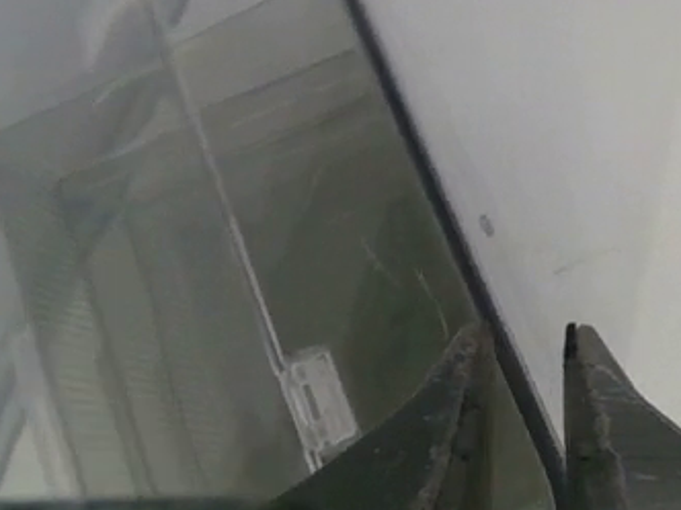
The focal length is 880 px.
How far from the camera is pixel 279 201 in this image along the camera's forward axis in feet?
1.74

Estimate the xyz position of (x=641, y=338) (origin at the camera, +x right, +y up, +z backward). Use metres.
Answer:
(0.160, -0.045, -0.452)

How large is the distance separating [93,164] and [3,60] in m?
0.09

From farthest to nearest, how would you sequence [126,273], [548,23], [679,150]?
[126,273] > [548,23] > [679,150]

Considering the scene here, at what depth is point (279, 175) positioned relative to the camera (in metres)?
0.53

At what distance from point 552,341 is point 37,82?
13.88 inches

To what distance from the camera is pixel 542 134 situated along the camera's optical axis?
49.3cm

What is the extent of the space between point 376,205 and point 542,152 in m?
0.10

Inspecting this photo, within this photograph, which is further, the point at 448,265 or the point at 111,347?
the point at 111,347

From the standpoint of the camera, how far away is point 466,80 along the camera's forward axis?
51.4cm

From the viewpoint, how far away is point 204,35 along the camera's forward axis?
57.1 centimetres

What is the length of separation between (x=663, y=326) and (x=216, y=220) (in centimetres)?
26.3

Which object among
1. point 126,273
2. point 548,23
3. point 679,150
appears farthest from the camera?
point 126,273

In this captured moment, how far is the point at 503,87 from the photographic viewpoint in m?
0.51

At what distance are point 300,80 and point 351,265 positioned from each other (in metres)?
0.12

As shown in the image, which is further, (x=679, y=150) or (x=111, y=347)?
(x=111, y=347)

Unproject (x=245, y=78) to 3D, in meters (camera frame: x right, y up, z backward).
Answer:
(-0.055, 0.107, -0.556)

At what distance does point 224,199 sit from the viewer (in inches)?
21.26

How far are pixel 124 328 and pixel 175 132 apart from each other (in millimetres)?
120

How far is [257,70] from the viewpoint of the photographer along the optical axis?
0.56m

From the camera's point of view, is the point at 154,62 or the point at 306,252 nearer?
the point at 306,252

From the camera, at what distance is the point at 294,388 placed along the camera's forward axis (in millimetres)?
497

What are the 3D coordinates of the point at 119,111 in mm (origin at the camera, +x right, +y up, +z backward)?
(-129, 87, -573)
